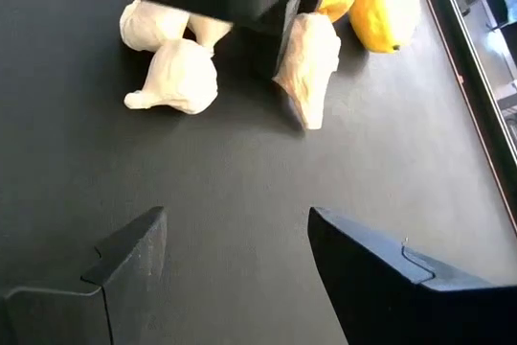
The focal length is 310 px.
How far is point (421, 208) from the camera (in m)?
0.258
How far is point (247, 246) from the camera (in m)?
0.160
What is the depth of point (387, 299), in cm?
6.7
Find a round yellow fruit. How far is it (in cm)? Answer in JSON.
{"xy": [384, 19], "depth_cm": 24.0}
